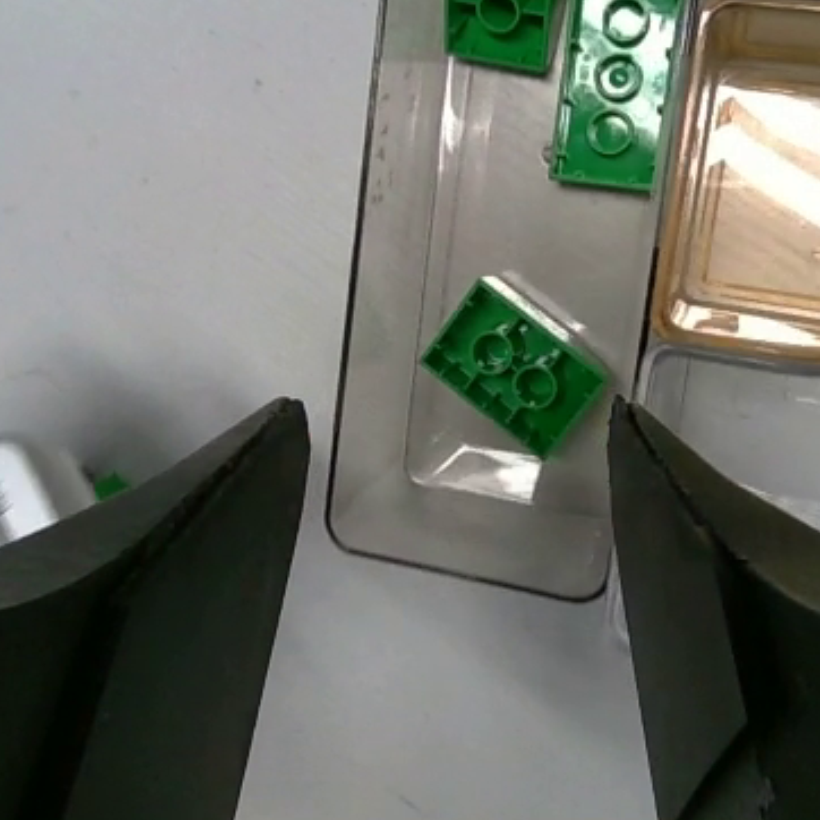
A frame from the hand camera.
range to the small green lego @ column 501, row 354	0.264 m.
true width of the small green lego @ column 501, row 354	0.048 m.
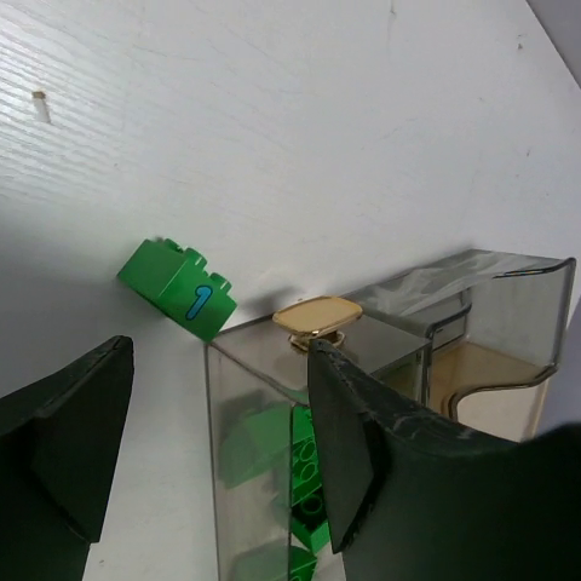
range to the green lego @ column 165, row 272	0.167 m.
true width of the green lego @ column 165, row 272	0.024 m.
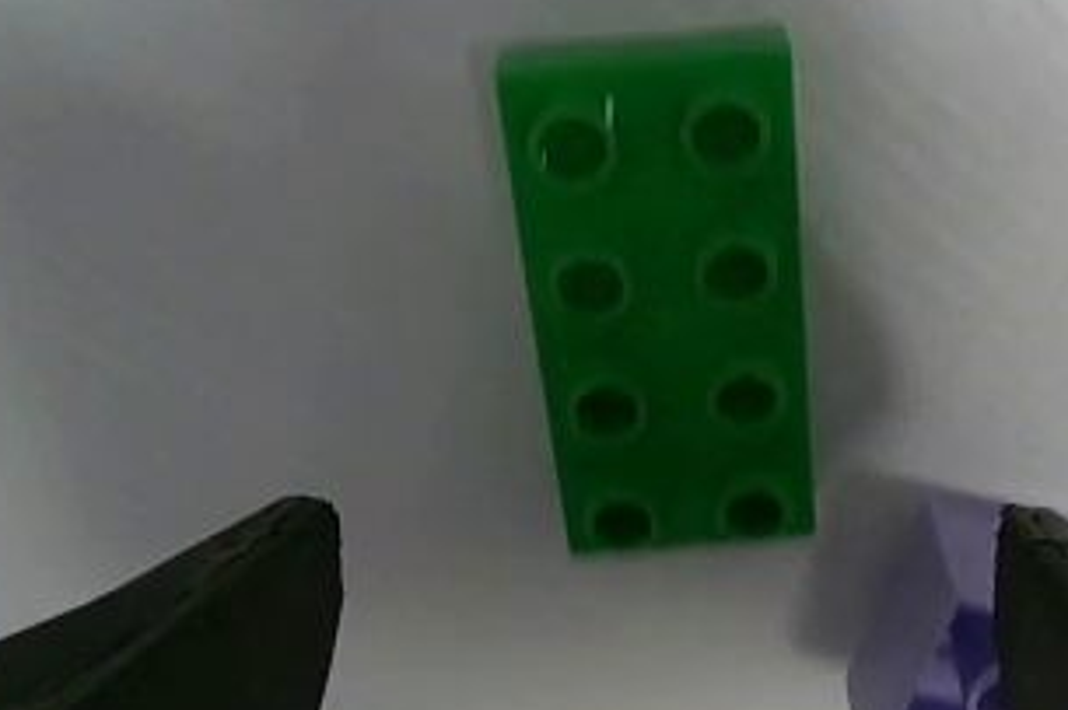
range to the green lego	0.148 m.
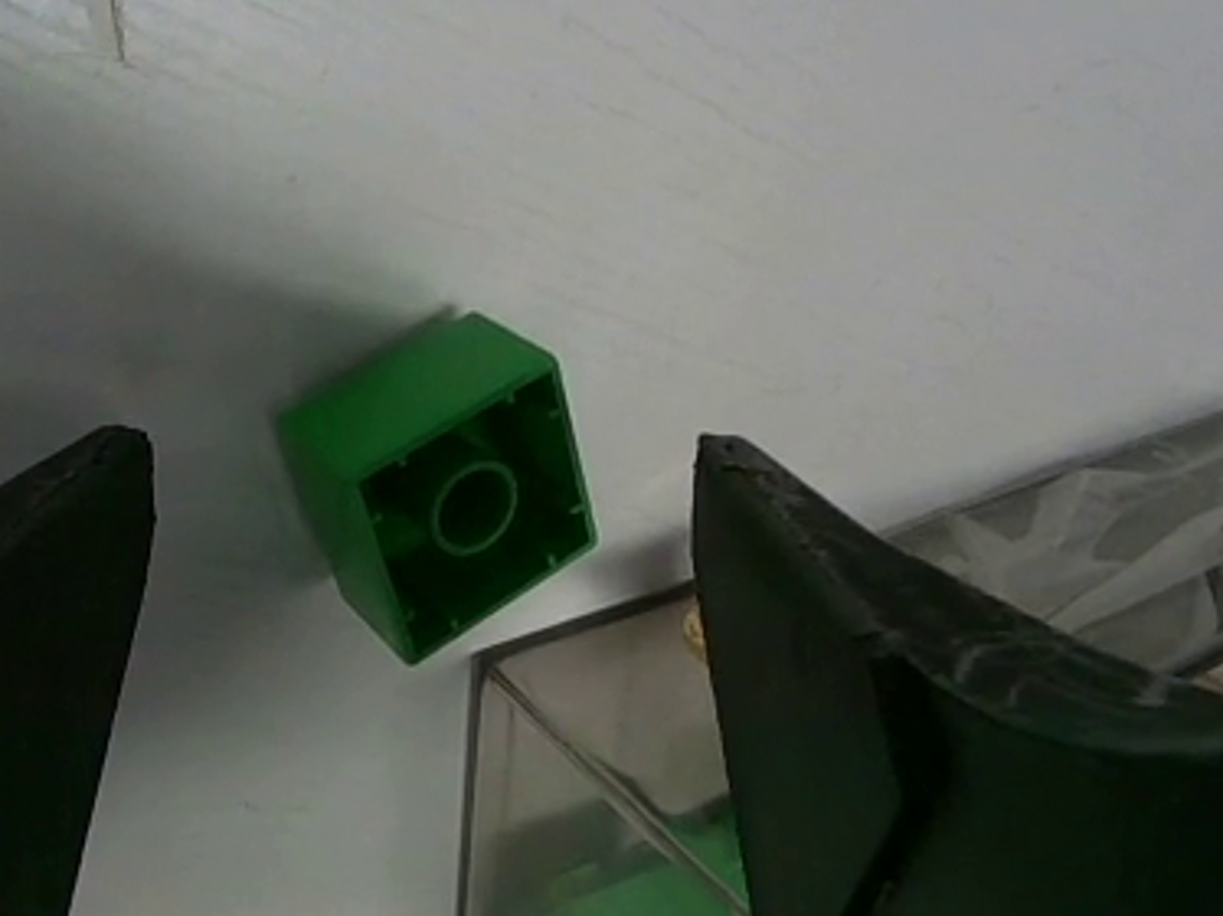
range to the green lego @ column 433, row 459	0.161 m.
